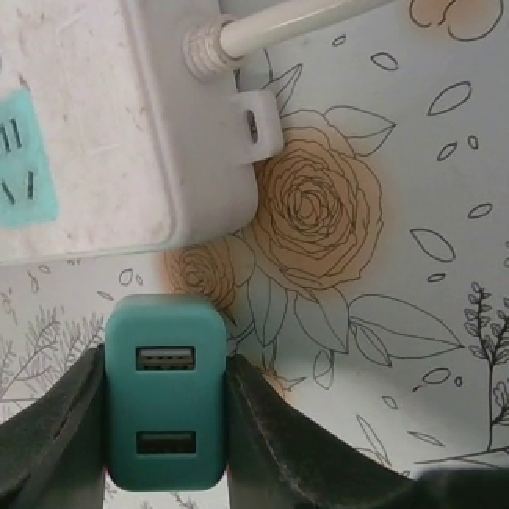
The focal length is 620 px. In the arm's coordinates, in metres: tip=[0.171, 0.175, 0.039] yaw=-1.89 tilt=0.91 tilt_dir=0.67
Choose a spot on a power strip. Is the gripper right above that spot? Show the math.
Power strip: at (96, 102)
Going straight down, the gripper lands at: (245, 329)
Offset right in the image ≈ -0.021 m
Offset up in the image ≈ 0.060 m
Image right, in the arm's axes = (cos(yaw), sin(yaw)) = (cos(-1.89), sin(-1.89)) = (-0.314, -0.949)
Image up, in the arm's axes = (-sin(yaw), cos(yaw)) = (0.949, -0.314)
Move = offset right * image right + offset up * image up = -0.021 * (-0.314, -0.949) + 0.060 * (0.949, -0.314) = (0.064, 0.001) m
New position = tip + move = (0.171, 0.175) + (0.064, 0.001) = (0.235, 0.176) m
Distance to move = sqrt(0.064^2 + 0.001^2) = 0.064 m
Lined up (within 0.02 m)? 0.064 >= 0.02, so no
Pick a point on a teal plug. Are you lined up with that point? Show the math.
Teal plug: at (165, 422)
Going straight down, the gripper lands at: (245, 329)
Offset right in the image ≈ 0.015 m (measured in the arm's xy plane; from this camera angle, the point appears left of the landing spot)
Offset up in the image ≈ 0.000 m
Image right, in the arm's axes = (cos(yaw), sin(yaw)) = (cos(-1.89), sin(-1.89)) = (-0.314, -0.949)
Image up, in the arm's axes = (-sin(yaw), cos(yaw)) = (0.949, -0.314)
Move = offset right * image right + offset up * image up = 0.015 * (-0.314, -0.949) + 0.000 * (0.949, -0.314) = (-0.005, -0.014) m
New position = tip + move = (0.171, 0.175) + (-0.005, -0.014) = (0.166, 0.161) m
Distance to move = sqrt((-0.005)^2 + (-0.014)^2) = 0.015 m
Lined up (within 0.02 m)? 0.015 < 0.02, so yes
